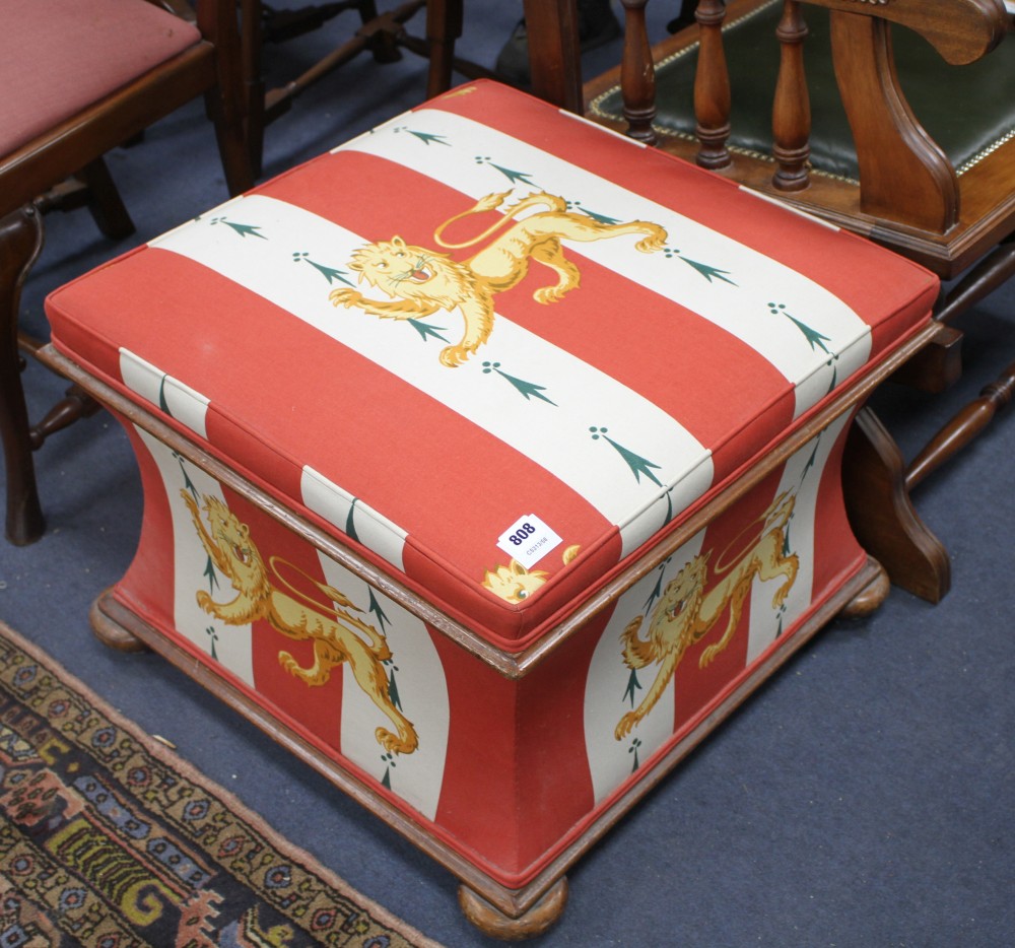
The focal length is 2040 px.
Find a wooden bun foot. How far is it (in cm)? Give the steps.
Location: (510, 924)
Opposite edges: (466, 917), (563, 909)
Size in the image = √((563 - 466)² + (917 - 909)²) = 97 px
True size ≈ 8.1 cm
Distance = focal length × true size / size in the image = 2040 × 8.1 / 97 = 170.4 cm
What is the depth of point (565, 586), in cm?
149.4
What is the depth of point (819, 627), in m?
1.912
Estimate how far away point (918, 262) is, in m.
1.748
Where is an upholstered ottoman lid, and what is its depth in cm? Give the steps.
Location: (492, 345)
Opposite edges: (60, 345), (925, 321)
Size in the image = √((925 - 60)² + (345 - 321)²) = 865 px
True size ≈ 69.8 cm
Distance = focal length × true size / size in the image = 2040 × 69.8 / 865 = 164.6 cm
